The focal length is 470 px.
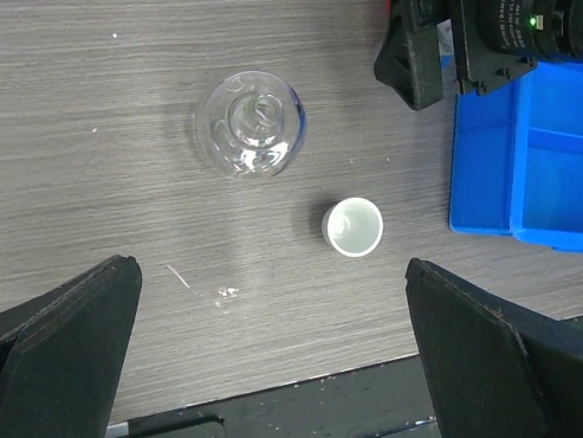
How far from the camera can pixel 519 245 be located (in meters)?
0.441

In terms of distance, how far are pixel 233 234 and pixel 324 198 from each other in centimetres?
8.2

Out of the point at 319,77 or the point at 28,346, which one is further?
the point at 319,77

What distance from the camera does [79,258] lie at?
335 mm

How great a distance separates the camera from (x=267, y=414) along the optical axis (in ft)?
1.231

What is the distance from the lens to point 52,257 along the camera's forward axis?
330mm

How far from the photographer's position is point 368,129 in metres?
0.397

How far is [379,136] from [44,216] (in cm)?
27.2

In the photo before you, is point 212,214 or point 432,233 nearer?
point 212,214

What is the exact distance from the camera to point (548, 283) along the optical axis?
1.477 ft

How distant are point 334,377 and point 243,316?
94mm

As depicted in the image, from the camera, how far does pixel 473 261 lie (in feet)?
1.400

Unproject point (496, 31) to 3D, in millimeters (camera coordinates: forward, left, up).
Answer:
(250, -111, 102)

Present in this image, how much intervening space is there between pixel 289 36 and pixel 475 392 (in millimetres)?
337

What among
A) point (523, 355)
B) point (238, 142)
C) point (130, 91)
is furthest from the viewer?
point (130, 91)

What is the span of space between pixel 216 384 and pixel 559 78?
42.1cm

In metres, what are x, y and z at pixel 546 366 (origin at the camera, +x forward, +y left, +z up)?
(0.074, -0.040, -0.023)

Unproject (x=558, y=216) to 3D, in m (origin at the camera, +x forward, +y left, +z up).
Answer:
(0.448, -0.257, 0.003)

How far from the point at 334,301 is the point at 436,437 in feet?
0.518

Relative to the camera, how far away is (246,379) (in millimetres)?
370

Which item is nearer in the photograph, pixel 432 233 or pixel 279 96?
pixel 279 96

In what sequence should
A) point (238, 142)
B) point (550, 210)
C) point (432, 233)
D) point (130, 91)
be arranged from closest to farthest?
point (238, 142), point (130, 91), point (432, 233), point (550, 210)

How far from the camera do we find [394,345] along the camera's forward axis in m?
0.406
